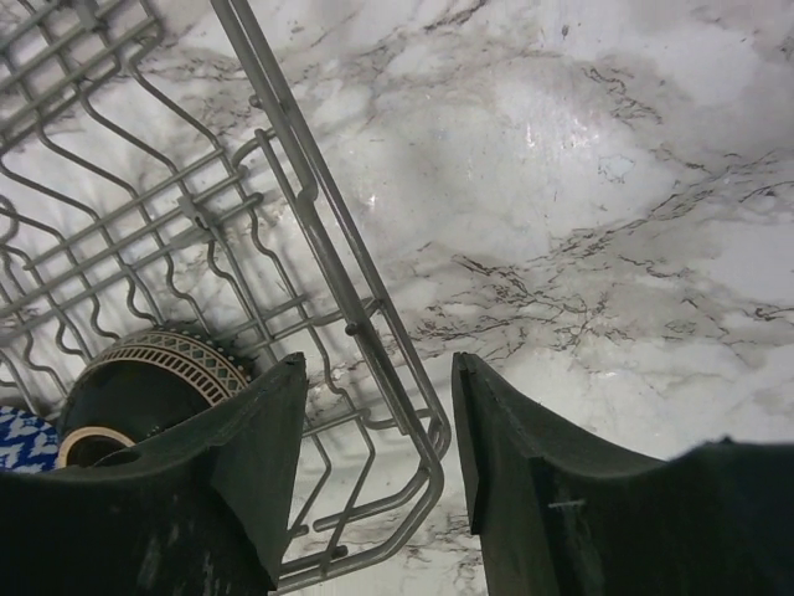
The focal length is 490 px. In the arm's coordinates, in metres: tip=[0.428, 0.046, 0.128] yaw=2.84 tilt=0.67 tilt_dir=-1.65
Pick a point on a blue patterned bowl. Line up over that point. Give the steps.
Blue patterned bowl: pixel (29, 440)
Spot straight below the gripper: (428, 293)
Error right in the picture ≈ -0.242 m
Error up in the picture ≈ -0.090 m
Picture right, in the arm's axes = (cos(yaw), sin(yaw)) = (cos(2.84), sin(2.84)) = (-0.955, 0.297)
Picture up, in the arm's axes = (-sin(yaw), cos(yaw)) = (-0.297, -0.955)
Move = error right * picture right + error up * picture up = -0.242 * (-0.955, 0.297) + (-0.090) * (-0.297, -0.955) = (0.258, 0.014) m
New position = tip + move = (0.428, 0.046) + (0.258, 0.014) = (0.686, 0.060) m
Length of the move = sqrt(0.258^2 + 0.014^2) = 0.258 m
Lined up already (within 0.02 m)? 0.258 >= 0.02, so no
